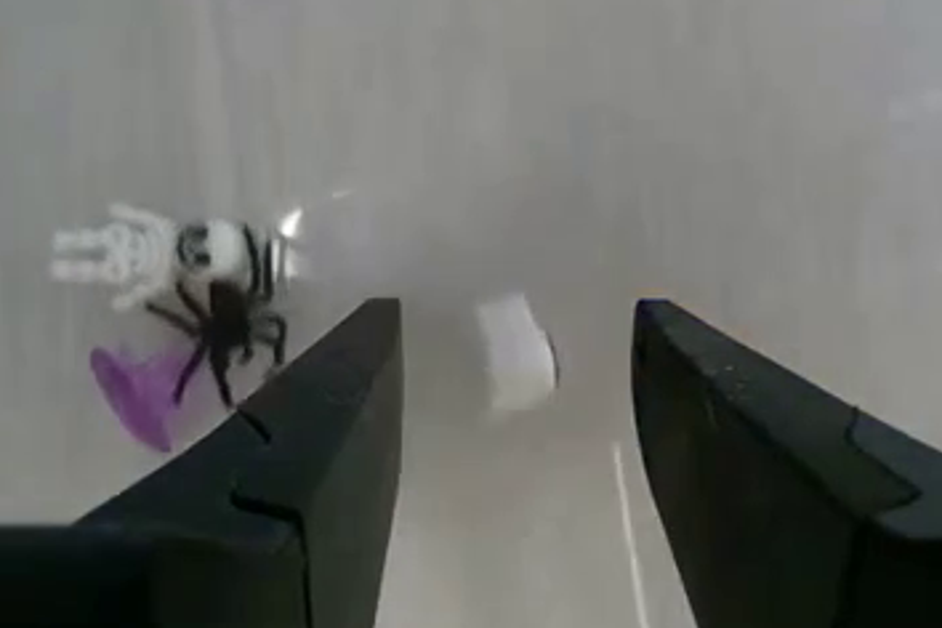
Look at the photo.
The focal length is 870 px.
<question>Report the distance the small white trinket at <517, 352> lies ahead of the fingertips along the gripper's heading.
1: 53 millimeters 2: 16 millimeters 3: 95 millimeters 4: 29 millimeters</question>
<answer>1</answer>
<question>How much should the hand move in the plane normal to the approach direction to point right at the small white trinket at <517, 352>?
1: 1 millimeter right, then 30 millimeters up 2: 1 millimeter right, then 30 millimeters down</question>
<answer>2</answer>
